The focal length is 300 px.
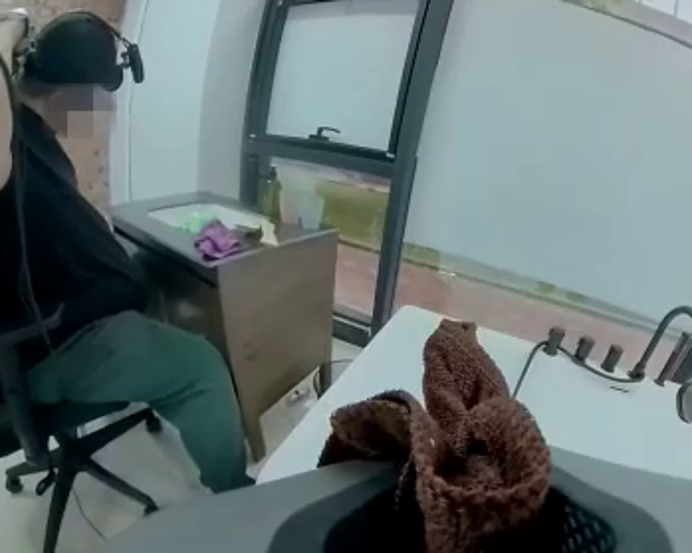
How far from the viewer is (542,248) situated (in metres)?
1.047

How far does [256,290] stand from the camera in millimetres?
810

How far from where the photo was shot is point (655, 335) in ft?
1.751

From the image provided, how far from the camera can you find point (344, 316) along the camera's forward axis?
5.350 ft

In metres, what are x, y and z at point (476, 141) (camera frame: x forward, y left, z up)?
(1.082, -0.492, 0.562)

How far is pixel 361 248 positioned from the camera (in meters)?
1.539

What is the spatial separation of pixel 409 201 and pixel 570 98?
792mm

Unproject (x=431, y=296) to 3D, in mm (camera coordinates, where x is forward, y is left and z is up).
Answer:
(1400, -402, -94)

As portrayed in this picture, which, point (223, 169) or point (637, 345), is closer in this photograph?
point (637, 345)

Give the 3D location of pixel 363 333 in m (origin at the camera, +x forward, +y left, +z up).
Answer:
(1.556, -0.085, -0.296)

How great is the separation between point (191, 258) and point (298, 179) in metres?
1.020

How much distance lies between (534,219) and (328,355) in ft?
3.359

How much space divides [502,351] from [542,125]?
88.7 cm

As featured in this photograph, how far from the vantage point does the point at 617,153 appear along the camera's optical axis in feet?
2.558

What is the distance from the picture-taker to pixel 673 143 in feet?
2.086

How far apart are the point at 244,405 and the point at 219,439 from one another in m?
0.155

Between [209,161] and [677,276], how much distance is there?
2.237 m

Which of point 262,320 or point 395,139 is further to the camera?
point 395,139

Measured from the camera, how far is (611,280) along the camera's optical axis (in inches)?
35.75

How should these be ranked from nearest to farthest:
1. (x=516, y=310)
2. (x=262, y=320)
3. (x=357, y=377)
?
1. (x=357, y=377)
2. (x=262, y=320)
3. (x=516, y=310)

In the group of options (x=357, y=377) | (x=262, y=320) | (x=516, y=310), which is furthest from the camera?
(x=516, y=310)

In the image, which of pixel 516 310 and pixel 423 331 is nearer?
pixel 423 331

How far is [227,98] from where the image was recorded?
1462 millimetres
